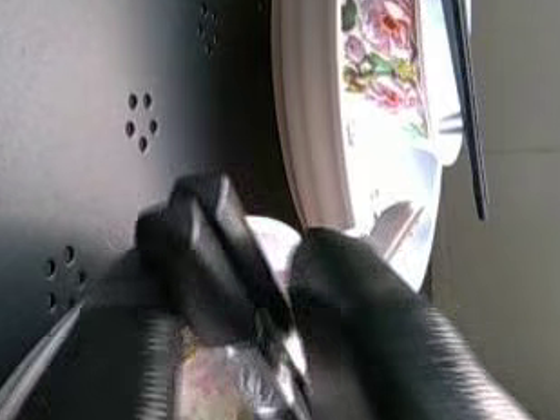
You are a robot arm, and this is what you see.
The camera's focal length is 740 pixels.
> Looking at this photo, what's the depth of the point at (363, 330)? In metres, please. Reply in plain English.
The scene depth at the point at (363, 330) is 0.079 m.
> Looking at this photo, what's the depth of the point at (180, 285)? In metres, please. Reply in plain English.
The scene depth at the point at (180, 285) is 0.090 m.
> Looking at this photo, what's the depth of the point at (165, 391)? In metres, please. Reply in plain English.
The scene depth at the point at (165, 391) is 0.068 m.
> Looking at this photo, what's the depth of the point at (147, 408)? In metres, please. Reply in plain English.
The scene depth at the point at (147, 408) is 0.065 m.
> Looking at this photo, what's the depth of the point at (0, 265)? In metres, please. Reply in plain English.
The scene depth at the point at (0, 265) is 0.133 m.
> Looking at this photo, what's the depth of the point at (372, 158)? In metres, please. Reply in plain English.
The scene depth at the point at (372, 158) is 0.321 m.
> How far into the scene is the point at (207, 76), counting from the camera? In metres, please. Reply in plain English.
The range from the camera to the point at (207, 76) is 0.218 m.
